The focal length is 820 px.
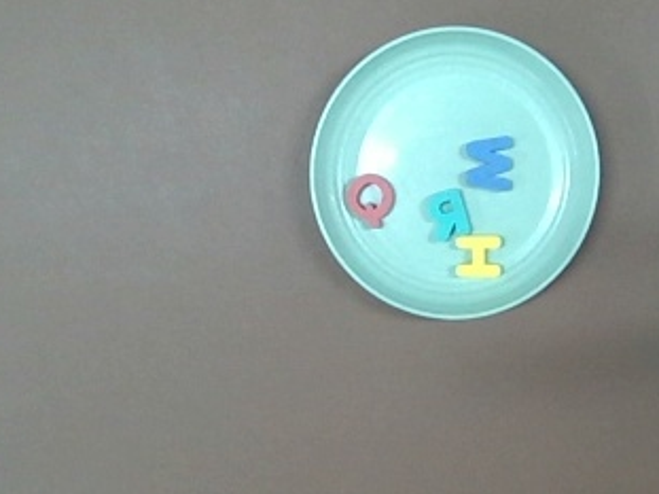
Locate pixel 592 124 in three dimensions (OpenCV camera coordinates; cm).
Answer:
(17.8, -8.3, 54.7)

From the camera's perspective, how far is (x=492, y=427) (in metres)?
0.600

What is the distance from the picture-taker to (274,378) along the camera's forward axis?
24.31 inches

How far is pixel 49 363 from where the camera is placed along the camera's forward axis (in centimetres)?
63.8

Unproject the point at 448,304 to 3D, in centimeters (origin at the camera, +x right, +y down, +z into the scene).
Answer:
(8.5, 4.1, 58.1)

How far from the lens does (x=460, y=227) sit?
582mm

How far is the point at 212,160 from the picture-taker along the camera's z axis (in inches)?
24.01

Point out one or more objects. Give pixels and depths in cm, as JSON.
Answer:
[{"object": "pale mint green round plate", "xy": [551, 100], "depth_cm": 56.1}]

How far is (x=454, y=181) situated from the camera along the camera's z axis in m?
0.584

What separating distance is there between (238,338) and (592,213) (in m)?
0.272

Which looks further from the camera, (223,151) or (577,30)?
(223,151)

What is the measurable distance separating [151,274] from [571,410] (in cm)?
32.7

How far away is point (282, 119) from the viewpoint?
1.973 ft

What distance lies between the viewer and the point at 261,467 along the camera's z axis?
0.624 metres

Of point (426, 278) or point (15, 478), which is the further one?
point (15, 478)

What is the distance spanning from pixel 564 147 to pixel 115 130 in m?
0.322

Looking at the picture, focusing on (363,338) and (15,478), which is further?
(15,478)

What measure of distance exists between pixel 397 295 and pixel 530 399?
0.128 meters
